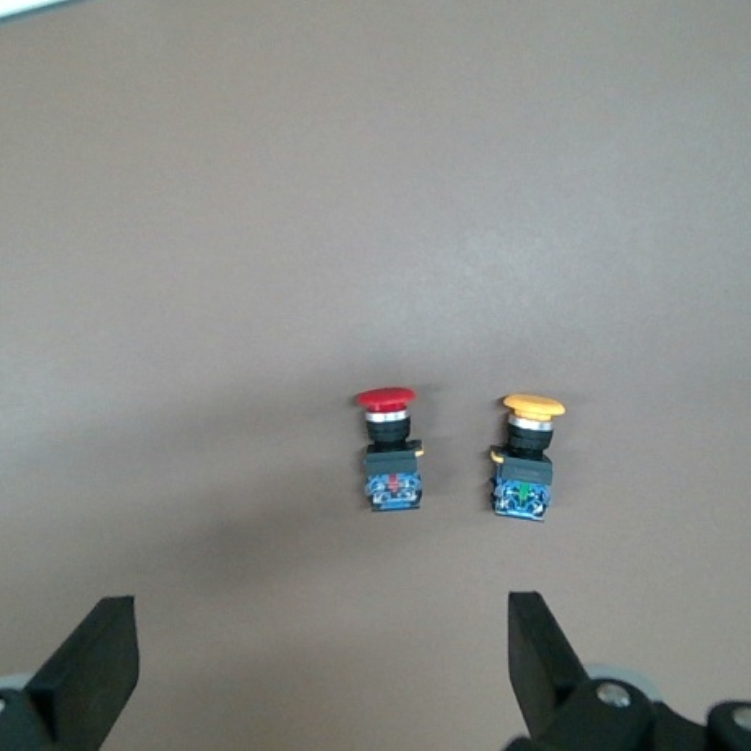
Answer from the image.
Which way is the red-capped button at pixel column 390, row 398 from the gripper, left or right?
right

The red-capped button at pixel column 390, row 398 — how far ahead of the fingertips along the approach axis, in cm?
24.8

State the up/down offset of the red-capped button at pixel column 390, row 398 from the gripper's pointing line in the tool frame. I need it in cm. Positive means up.
1.6

